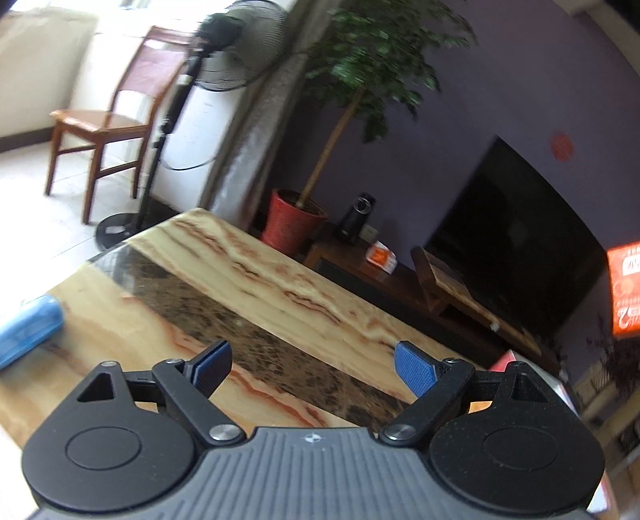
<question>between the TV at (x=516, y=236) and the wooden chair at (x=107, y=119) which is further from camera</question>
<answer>Looks like the TV.</answer>
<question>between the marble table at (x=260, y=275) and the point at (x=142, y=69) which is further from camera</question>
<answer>Looks like the point at (x=142, y=69).</answer>
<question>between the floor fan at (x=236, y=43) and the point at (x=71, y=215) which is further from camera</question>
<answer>Looks like the point at (x=71, y=215).</answer>
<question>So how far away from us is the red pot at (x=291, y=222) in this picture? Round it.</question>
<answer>That's 121 cm.</answer>
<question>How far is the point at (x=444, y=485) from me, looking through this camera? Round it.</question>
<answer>4 cm.</answer>
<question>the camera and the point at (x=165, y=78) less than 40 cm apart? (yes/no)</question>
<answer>No.</answer>
